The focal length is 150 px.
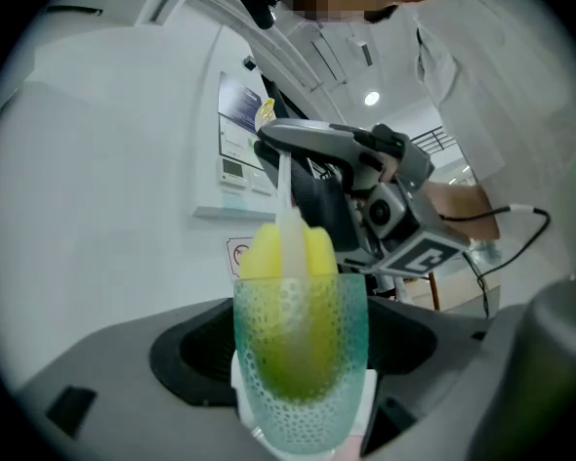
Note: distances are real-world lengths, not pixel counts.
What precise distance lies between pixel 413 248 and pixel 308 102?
13.702ft

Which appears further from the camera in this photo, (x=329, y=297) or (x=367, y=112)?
(x=367, y=112)

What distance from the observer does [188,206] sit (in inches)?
12.76

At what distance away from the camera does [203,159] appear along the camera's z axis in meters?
0.341

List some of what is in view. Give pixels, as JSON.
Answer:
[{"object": "cup", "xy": [298, 365]}]

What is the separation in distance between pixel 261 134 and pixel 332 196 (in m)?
0.083

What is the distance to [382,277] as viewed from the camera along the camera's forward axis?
3.082 ft

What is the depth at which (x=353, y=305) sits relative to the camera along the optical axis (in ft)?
0.267

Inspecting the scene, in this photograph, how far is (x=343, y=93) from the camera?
2.789 meters

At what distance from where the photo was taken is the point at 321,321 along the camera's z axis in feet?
0.239

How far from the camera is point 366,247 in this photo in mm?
102

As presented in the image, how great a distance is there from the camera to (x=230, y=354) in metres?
0.089

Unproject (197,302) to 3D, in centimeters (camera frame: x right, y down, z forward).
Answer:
(-19.3, 15.4, 27.2)

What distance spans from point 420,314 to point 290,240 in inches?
3.60

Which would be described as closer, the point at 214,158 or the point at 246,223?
the point at 214,158

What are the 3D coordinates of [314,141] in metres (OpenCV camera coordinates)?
(0.020, -0.069, 0.100)

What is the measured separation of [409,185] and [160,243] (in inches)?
15.50

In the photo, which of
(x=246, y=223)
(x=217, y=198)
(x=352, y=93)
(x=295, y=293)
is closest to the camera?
(x=295, y=293)
